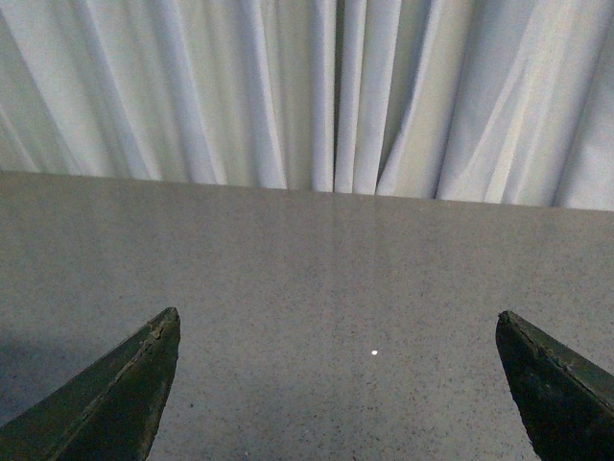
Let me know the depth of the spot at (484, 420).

around 31.6 centimeters

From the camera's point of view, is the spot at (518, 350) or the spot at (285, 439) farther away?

the spot at (285, 439)

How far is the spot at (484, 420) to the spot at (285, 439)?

around 16.7 centimeters

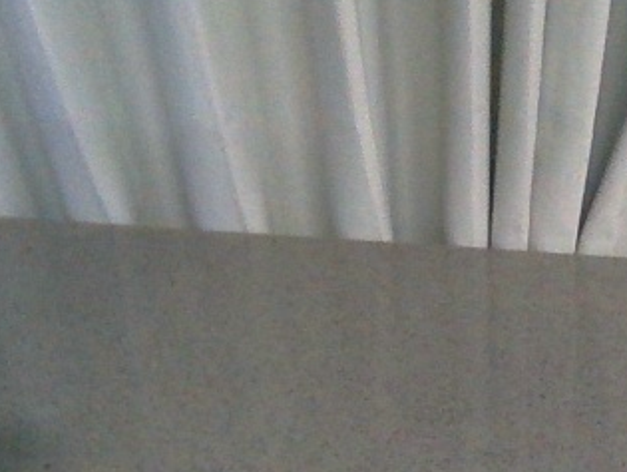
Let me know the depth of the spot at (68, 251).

around 75.9 centimeters

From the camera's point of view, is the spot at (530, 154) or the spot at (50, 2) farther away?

the spot at (50, 2)

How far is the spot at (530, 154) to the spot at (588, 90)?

around 6.8 centimeters

